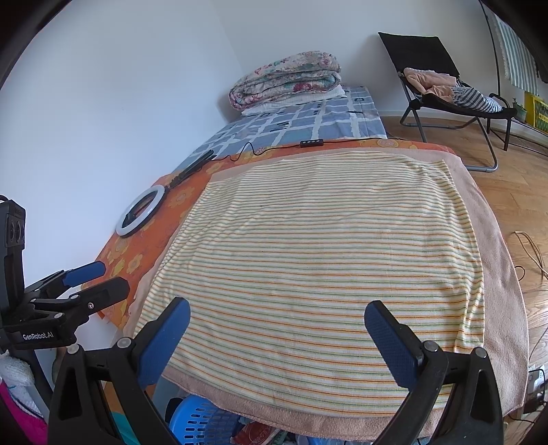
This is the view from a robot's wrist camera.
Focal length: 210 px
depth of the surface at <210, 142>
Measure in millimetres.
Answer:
1120 millimetres
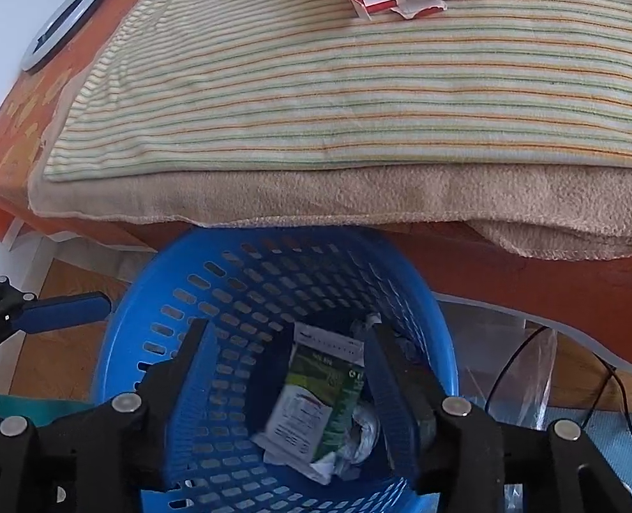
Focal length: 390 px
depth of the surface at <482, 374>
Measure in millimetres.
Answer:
392 millimetres
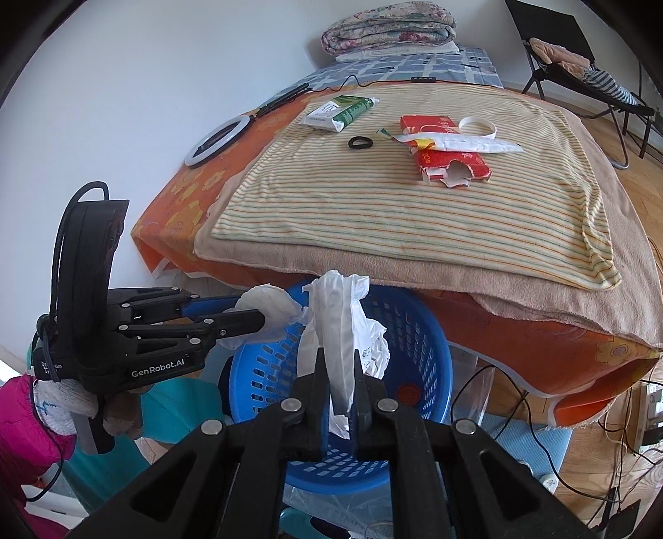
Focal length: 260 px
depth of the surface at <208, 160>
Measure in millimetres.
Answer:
632 millimetres
